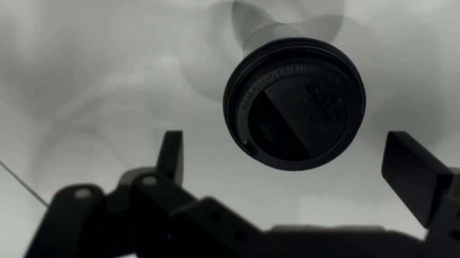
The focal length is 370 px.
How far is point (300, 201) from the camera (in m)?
0.36
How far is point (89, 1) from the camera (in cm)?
27.7
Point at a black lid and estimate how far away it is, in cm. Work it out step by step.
Position in the image: (293, 97)
Edges: (233, 72), (355, 133)
Size in the image = √((355 − 233)² + (133 − 72)²) = 136 px
True size ≈ 7.7 cm
Distance from the camera = focal length × true size ÷ size in the image = 370 × 7.7 ÷ 136 = 20.9 cm
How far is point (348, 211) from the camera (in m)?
0.36
